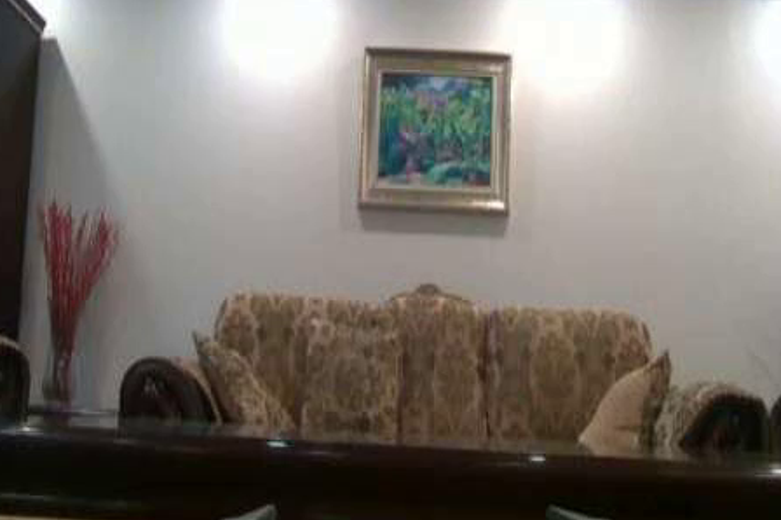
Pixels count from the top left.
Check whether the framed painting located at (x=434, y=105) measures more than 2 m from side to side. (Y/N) N
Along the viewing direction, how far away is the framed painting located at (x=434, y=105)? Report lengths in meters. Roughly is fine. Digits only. 3.00
